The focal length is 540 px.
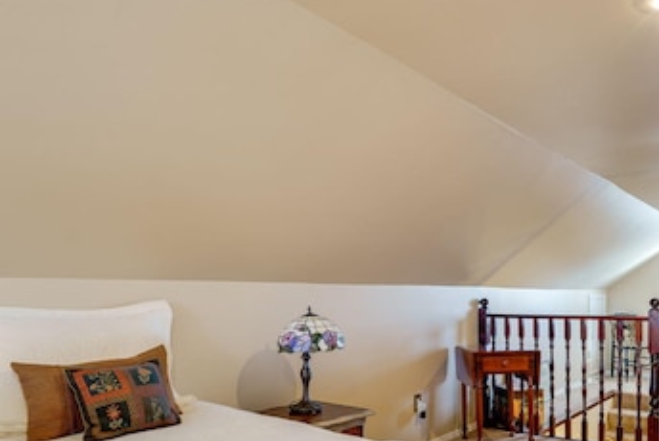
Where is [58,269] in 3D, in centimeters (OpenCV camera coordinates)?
(-108, 22, 245)

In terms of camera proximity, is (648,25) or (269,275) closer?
(648,25)

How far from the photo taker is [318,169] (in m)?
2.64

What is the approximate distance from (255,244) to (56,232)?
868 millimetres

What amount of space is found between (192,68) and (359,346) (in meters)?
2.17

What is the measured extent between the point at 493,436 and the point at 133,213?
3.25 meters

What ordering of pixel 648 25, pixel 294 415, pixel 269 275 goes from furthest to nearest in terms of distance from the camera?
1. pixel 269 275
2. pixel 294 415
3. pixel 648 25

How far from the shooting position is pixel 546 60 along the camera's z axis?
210 cm

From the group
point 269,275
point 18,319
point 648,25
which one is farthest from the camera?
point 269,275

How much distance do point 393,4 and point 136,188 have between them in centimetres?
121

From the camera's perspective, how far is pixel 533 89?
239 centimetres

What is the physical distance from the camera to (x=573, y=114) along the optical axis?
8.67 feet

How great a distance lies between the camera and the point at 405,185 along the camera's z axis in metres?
3.00

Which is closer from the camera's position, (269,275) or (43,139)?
(43,139)

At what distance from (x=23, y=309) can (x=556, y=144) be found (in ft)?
9.13

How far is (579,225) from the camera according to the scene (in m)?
4.60

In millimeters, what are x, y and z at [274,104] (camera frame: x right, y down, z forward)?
(-190, -438, 2250)

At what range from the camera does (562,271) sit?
557cm

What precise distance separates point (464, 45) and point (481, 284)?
3042 millimetres

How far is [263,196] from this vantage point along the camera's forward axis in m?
2.64

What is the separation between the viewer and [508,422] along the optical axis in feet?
13.6

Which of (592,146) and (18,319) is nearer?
(18,319)

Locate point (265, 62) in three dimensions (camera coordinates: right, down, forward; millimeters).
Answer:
(-206, -549, 2081)
